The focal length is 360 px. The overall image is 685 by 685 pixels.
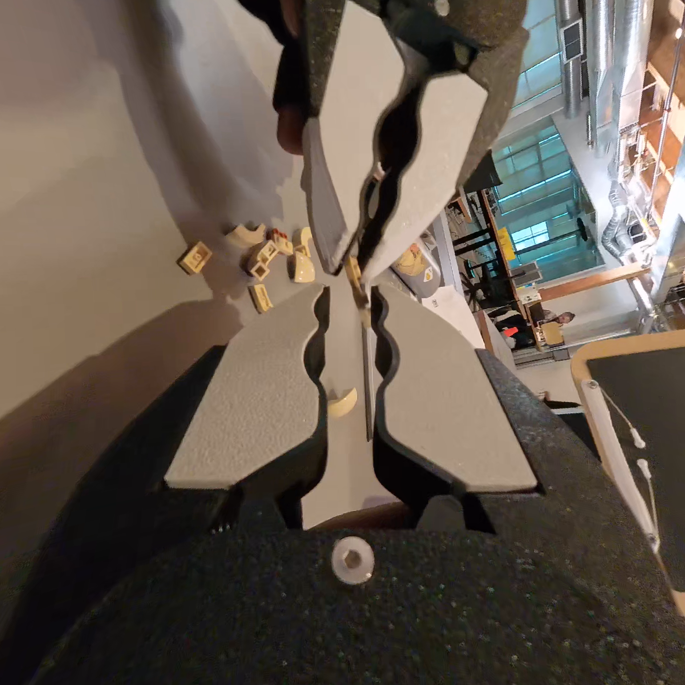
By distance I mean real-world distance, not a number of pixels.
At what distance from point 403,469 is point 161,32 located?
244 mm

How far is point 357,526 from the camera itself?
0.138 m

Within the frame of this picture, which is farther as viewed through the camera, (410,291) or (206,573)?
(410,291)

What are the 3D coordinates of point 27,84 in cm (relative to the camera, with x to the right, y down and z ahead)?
(-11.0, -9.0, 12.0)

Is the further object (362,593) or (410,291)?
(410,291)

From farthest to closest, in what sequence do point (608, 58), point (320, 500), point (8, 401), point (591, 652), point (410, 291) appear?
point (608, 58) → point (410, 291) → point (320, 500) → point (8, 401) → point (591, 652)

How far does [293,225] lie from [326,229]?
12.2 cm

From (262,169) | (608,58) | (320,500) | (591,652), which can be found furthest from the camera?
(608,58)

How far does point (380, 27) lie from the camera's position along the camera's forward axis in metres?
0.117

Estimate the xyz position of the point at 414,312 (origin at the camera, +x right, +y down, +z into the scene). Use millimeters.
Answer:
(22, -10, 108)

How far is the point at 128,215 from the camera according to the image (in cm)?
14.2

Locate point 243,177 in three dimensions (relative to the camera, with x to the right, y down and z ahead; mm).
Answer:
(-59, -100, 210)

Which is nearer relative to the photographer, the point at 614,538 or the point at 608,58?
the point at 614,538

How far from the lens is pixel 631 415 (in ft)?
1.630

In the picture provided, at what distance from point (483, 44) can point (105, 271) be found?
165mm

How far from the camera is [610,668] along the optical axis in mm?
44

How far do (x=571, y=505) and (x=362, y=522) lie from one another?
88mm

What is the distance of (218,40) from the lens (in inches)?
8.72

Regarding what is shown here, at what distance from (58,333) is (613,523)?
0.146 meters

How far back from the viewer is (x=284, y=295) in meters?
0.215

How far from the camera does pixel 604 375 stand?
1.734ft

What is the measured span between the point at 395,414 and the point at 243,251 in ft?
0.488

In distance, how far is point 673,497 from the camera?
1.468 feet
